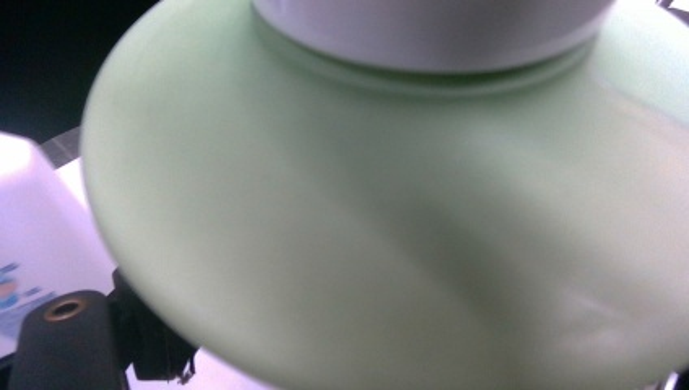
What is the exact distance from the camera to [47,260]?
0.573 ft

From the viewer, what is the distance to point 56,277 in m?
0.183

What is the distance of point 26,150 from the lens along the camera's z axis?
6.03 inches

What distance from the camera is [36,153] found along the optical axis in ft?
0.517

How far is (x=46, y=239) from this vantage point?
16.8cm

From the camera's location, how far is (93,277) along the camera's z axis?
19.9cm

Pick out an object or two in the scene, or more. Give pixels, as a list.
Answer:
- green shoulder (366,244)

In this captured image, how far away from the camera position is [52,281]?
18.3cm

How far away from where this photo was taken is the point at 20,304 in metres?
0.180
